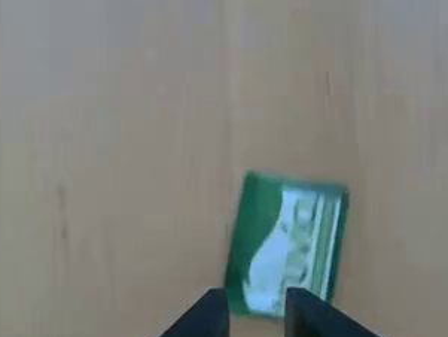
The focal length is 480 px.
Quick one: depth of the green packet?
176 mm
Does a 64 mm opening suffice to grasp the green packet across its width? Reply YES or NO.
YES
